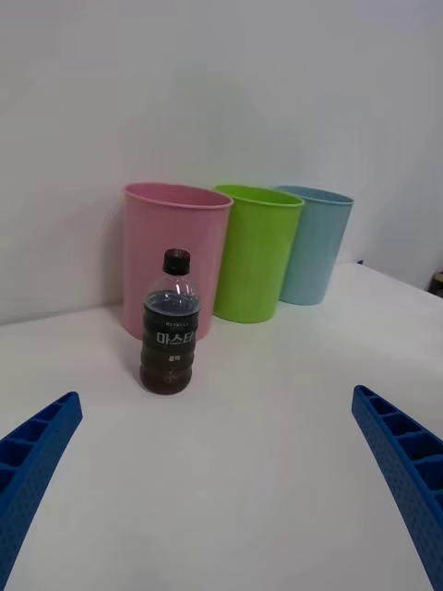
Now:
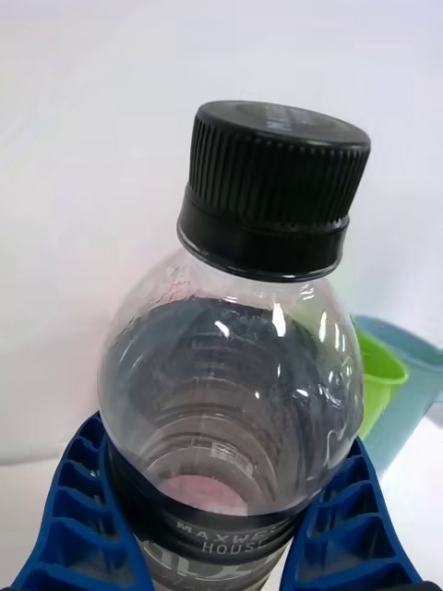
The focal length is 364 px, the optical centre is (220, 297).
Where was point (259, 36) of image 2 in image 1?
out of view
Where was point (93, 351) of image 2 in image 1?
[91, 223]
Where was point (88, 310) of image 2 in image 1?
[80, 193]
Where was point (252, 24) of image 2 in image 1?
out of view
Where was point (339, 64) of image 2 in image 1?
out of view
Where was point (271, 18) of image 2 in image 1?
out of view
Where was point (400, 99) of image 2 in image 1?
out of view
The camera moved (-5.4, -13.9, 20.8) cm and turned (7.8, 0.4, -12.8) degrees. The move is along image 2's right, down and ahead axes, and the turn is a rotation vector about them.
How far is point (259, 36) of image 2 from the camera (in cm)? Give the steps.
Same point in image 1: out of view, so can't triangulate
Depth ≈ 32.8 cm
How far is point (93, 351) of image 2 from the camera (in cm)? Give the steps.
Same point in image 1: (91, 223)
Lens distortion: small
Corrected for the turn = (91, 223) rotated by (-7.8, -0.4, 12.8) degrees = (105, 247)
Parallax in y = 247 - 351 = -104 px
Pixels from centre = 247 - 297 = -50 px
Depth = (focal length × move down - pixels from centre × move ahead) / parallax = (364 × (-13.9) - (-50) × 20.8) / (-104) = (-5059.6 - (-1040)) / (-104) = -4019.6 / (-104) = 38.6 cm
